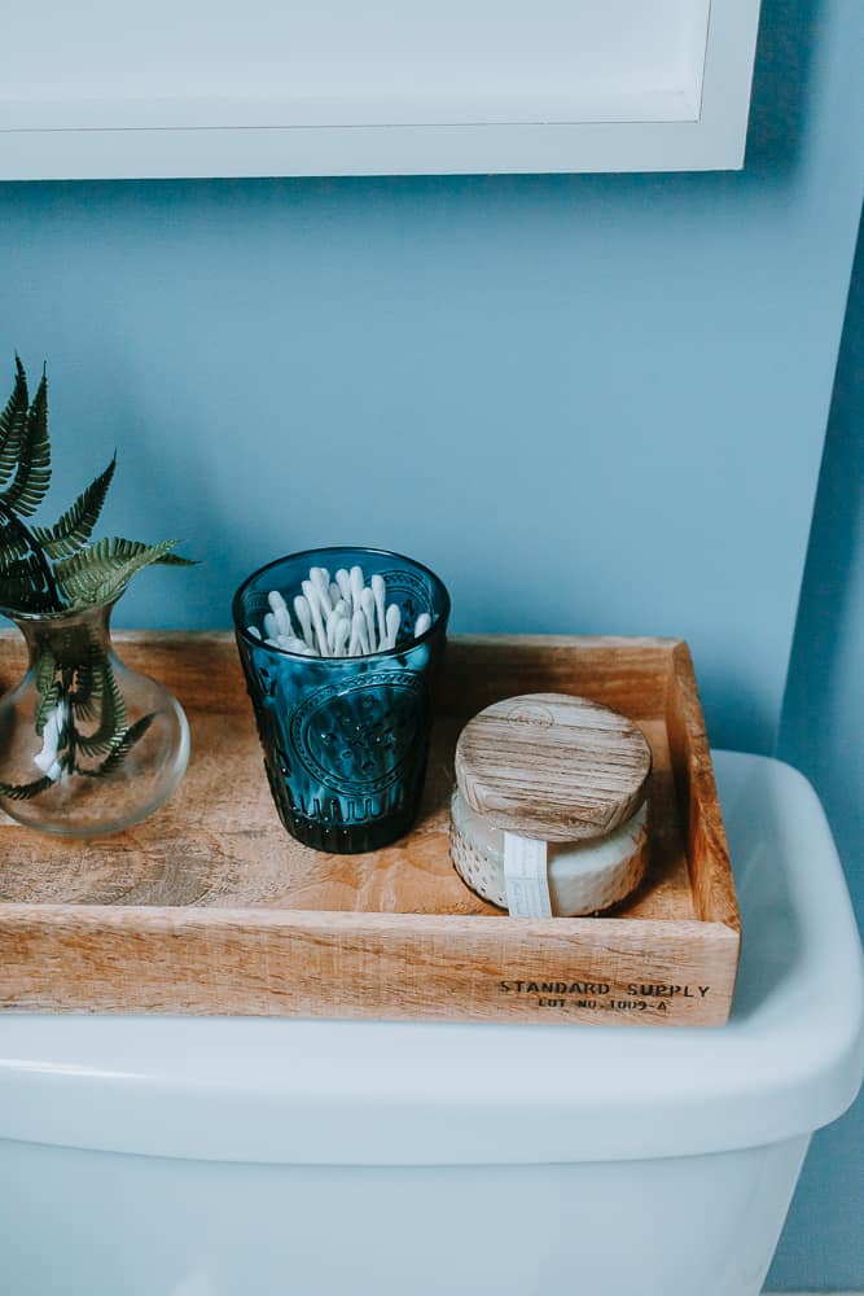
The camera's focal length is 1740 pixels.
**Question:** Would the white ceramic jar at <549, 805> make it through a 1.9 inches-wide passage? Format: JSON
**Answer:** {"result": false}

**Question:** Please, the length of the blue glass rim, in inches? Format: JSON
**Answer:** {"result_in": 3.5}

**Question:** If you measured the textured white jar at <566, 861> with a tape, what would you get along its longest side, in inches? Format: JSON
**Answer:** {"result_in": 3.0}

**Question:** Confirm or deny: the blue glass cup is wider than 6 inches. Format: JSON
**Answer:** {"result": false}

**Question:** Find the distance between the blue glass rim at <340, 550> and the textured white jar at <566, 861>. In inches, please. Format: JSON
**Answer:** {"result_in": 6.7}

